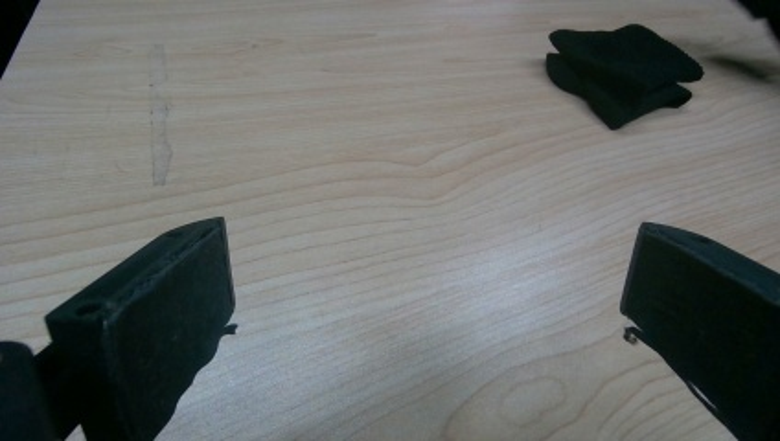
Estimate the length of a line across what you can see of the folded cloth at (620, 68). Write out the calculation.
Real size ≈ 8.7 cm
Opposite edges: (572, 30), (670, 108)
Size in the image = √((670 − 572)² + (108 − 30)²) = 125 px
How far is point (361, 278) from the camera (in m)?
0.155
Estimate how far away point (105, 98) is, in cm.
22.4
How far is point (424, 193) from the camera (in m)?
0.191
